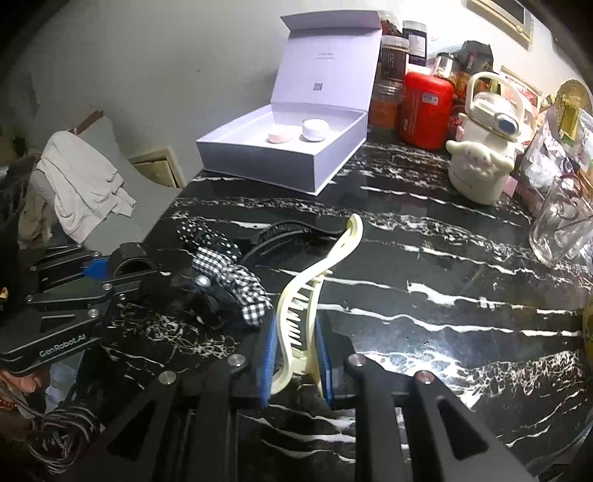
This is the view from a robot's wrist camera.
The spot at pixel <457, 185> lies at roughly twenty-six centimetres from the camera.
Between the spot at pixel <187, 226> and the spot at pixel <104, 303>, the one that comes first in depth is the spot at pixel <104, 303>.
The spot at pixel <463, 245> is at a depth of twenty-one centimetres.
From the lens, the spot at pixel <481, 234> is about twenty-two centimetres away.
Taking depth into account, the spot at pixel <463, 129> and the spot at pixel <406, 161> are thirteen centimetres apart.
Out of the spot at pixel <463, 129> and the spot at pixel <406, 161>, closest to the camera is the spot at pixel <463, 129>.
